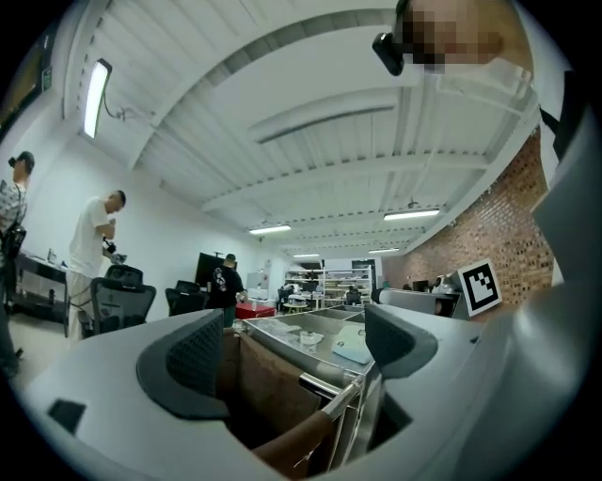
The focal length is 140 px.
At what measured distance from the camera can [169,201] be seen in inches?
94.09

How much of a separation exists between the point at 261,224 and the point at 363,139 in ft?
11.724

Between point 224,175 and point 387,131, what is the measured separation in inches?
103.21

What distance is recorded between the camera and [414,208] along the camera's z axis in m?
2.973

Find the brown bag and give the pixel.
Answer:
[273, 395]

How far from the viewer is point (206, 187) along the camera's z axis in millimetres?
2559

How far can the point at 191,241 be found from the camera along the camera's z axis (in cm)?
287.7

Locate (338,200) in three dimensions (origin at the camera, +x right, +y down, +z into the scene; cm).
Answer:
(84.1, -82.3, 300.5)

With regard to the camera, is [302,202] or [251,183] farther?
[302,202]

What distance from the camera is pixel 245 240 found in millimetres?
4628

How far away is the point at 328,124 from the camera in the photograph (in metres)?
1.413

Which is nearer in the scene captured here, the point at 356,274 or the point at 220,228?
the point at 220,228

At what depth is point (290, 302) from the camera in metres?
3.675

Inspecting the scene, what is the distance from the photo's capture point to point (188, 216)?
2.827 meters

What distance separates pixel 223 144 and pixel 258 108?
3.185 ft

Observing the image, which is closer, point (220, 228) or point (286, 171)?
point (286, 171)

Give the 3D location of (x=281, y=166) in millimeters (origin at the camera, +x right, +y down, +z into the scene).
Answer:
(-289, -1143, 2125)

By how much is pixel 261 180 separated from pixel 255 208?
3.433 ft
